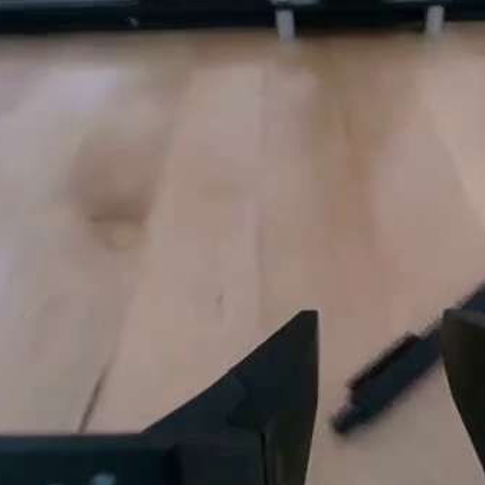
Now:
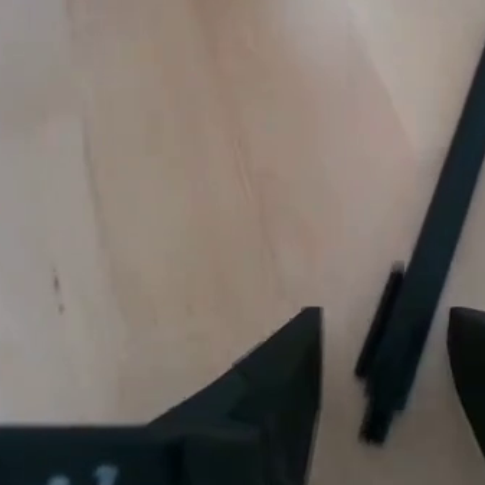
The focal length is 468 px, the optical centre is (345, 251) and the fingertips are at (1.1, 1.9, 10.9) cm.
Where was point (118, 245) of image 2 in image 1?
[273, 285]
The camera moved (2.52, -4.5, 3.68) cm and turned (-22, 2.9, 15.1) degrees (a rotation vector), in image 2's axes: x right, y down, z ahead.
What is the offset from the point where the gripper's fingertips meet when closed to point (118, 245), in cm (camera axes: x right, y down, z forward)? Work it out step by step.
Match in image 1: (273, 285)
Lens distortion: small
Corrected for the turn = (273, 285) rotated by (22, -2.9, -15.1) degrees = (233, 124)
Shift in y = 124 - 245 = -121 px
Pixels from centre = 124 - 251 = -127 px
Depth = (focal length · move down - pixels from centre · move ahead) / shift = (468 · (-4.5) - (-127) · 3.68) / (-121) = (-2106 - (-467.36)) / (-121) = -1638.64 / (-121) = 13.5 cm
Right of the camera = (x - centre x) · depth / focal length = (118 - 345) · 13.5 / 468 = -6.5 cm
Down from the camera = (y - centre y) · depth / focal length = (245 - 251) · 13.5 / 468 = -0.2 cm
From the fingertips = (right, down, depth) - fingertips = (-6.5, -0.2, 13.5) - (1.1, 1.9, 10.9) = (-7.6, -2.1, 2.6) cm
Between the fingers? no
